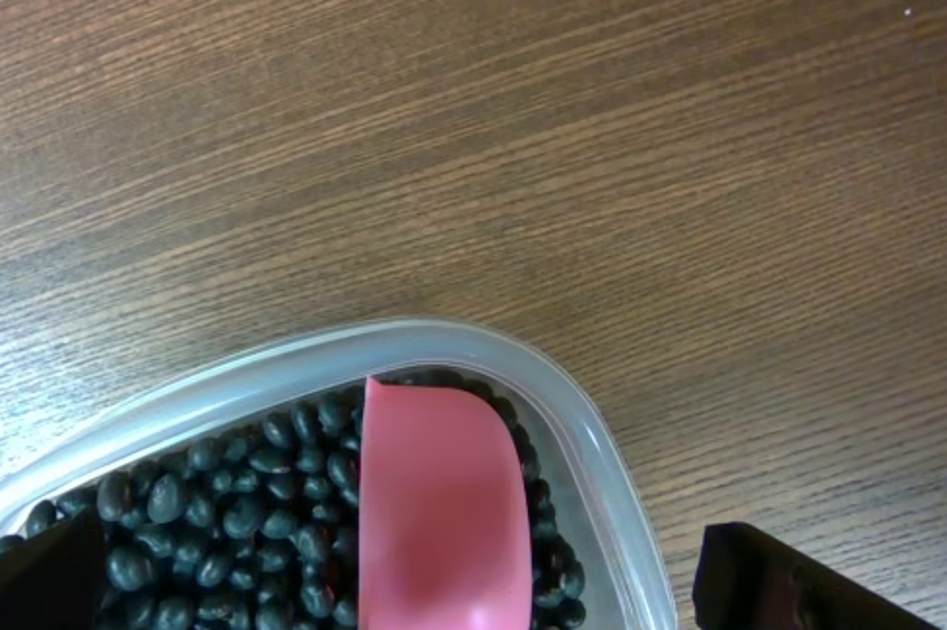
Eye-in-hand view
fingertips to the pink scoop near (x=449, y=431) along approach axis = 0.039 meters.
